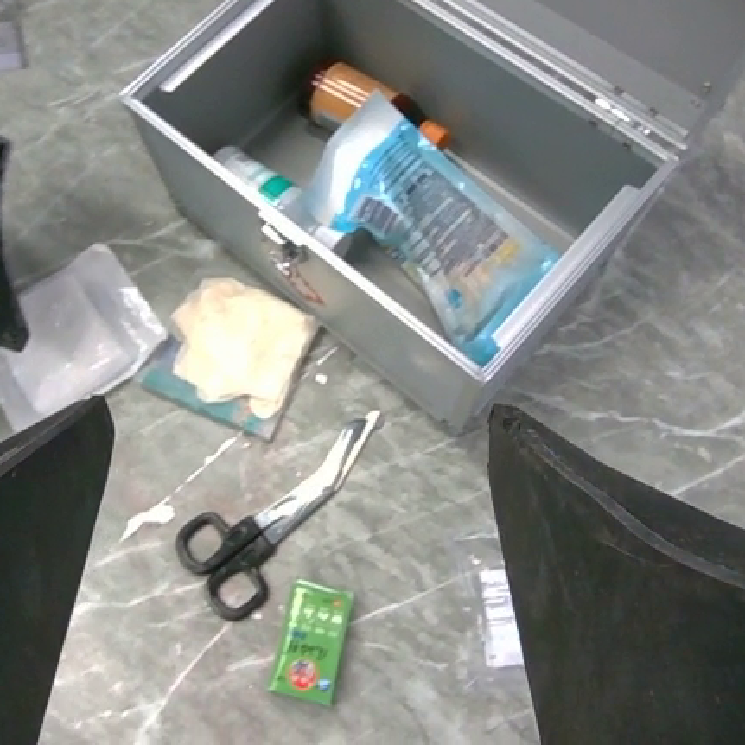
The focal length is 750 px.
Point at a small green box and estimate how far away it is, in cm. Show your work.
Position in the image: (317, 616)
Edge pixels: (300, 697), (324, 588)
Size in the image = sqrt((324 - 300)^2 + (697 - 588)^2) = 112 px
Physical size ≈ 5.6 cm
Depth = focal length * physical size / size in the image = 750 * 5.6 / 112 = 37.5 cm
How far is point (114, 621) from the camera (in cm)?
42.6
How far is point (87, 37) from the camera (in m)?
0.582
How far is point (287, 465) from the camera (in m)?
0.452
